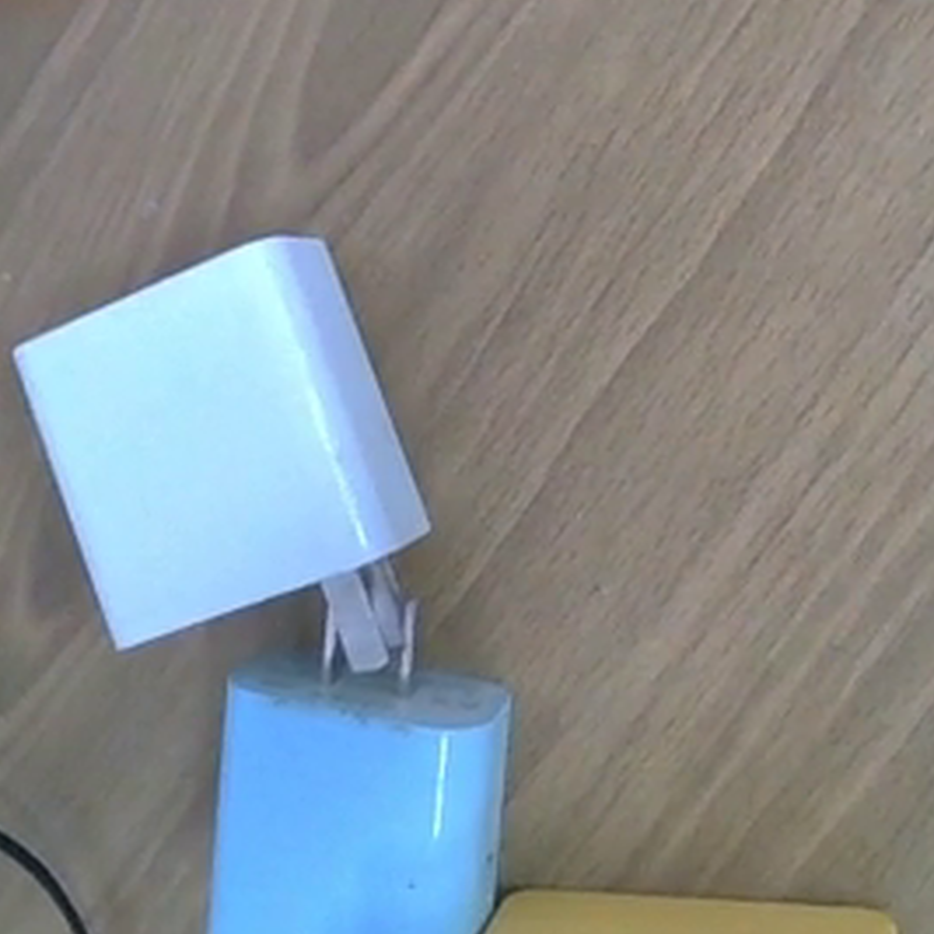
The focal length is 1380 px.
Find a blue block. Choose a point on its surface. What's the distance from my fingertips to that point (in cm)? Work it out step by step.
Where the fingertips would meet: at (421, 804), depth ≈ 9.5 cm
Blue block: at (358, 823), depth ≈ 19.9 cm
Ahead = object depth − fingertip depth = 19.9 − 9.5 = 10.4 cm
Right of the fingertips ≈ -0.8 cm
Down from the fingertips ≈ 4.0 cm
Straight-line distance = √(ahead² + right² + down²) = √(10.4² + (-0.8)² + 4.0²) = 11.2 cm
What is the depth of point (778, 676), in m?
0.21
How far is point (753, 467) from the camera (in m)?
0.21
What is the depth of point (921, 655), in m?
0.20
